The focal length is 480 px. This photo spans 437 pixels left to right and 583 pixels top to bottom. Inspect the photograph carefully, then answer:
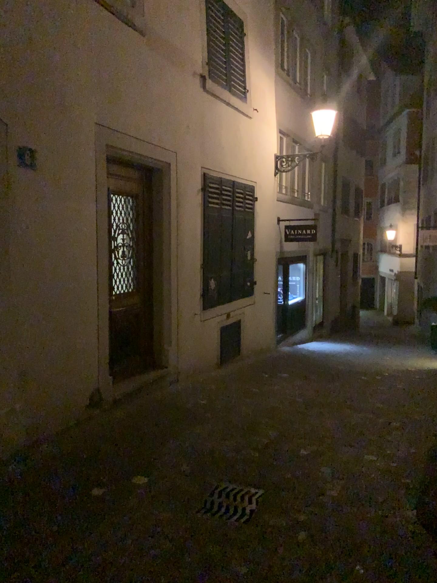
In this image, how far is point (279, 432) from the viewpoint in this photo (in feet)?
14.9

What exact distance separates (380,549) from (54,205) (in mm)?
3477

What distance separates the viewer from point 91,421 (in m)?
4.60

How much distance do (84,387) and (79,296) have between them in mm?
915

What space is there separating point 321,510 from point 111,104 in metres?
4.08

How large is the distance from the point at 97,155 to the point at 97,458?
2.79m

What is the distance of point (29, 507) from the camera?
3.12 m

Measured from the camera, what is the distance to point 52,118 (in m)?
4.07

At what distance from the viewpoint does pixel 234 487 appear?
350cm

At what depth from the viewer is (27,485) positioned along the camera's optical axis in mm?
3365

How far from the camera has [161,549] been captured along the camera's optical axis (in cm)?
272

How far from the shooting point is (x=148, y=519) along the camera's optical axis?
305 centimetres

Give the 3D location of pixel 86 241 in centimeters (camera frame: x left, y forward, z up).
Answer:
(125, 462, 42)

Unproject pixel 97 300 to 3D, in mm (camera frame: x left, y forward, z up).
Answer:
(1201, 4852, -156)

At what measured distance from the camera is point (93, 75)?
4562mm

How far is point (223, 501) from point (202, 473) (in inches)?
16.8

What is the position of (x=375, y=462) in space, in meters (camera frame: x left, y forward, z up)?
(-1.26, 3.86, -1.41)

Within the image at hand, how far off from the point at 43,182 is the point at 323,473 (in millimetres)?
3214
